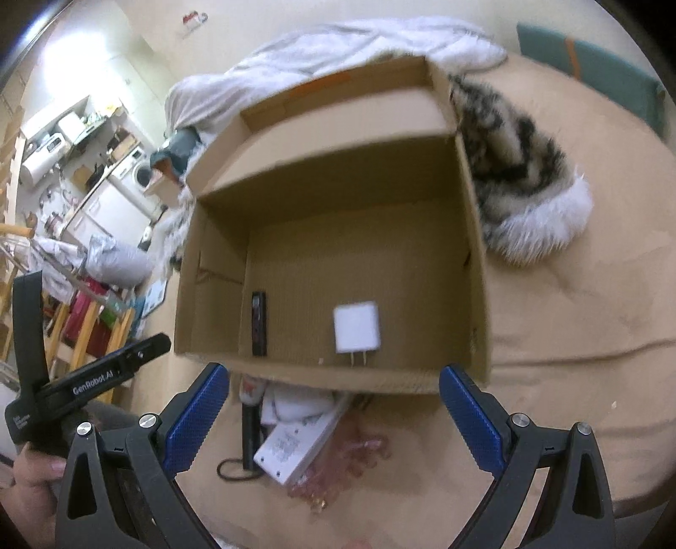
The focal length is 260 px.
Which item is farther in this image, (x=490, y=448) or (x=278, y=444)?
(x=278, y=444)

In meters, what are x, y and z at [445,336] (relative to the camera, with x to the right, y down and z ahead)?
(0.104, 0.041, 0.229)

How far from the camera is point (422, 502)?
0.160 m

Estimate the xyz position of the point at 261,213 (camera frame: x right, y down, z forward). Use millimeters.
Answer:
(-93, -99, 306)

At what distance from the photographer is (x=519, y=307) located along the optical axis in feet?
0.705

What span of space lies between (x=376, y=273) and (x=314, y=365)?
11.6cm

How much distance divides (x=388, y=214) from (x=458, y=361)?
0.561 feet

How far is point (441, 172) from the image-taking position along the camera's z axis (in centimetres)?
20.6

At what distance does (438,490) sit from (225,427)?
0.243 metres

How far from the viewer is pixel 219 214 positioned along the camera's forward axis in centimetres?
29.6

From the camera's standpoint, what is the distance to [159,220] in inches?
89.73

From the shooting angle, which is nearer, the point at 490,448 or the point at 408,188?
the point at 490,448

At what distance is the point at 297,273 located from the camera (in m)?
0.309

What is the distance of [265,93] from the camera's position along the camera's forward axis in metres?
0.429

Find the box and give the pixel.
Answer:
(473, 296)

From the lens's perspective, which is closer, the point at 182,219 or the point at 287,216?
the point at 287,216

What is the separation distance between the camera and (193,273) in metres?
0.262

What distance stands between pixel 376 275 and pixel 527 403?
0.656ft
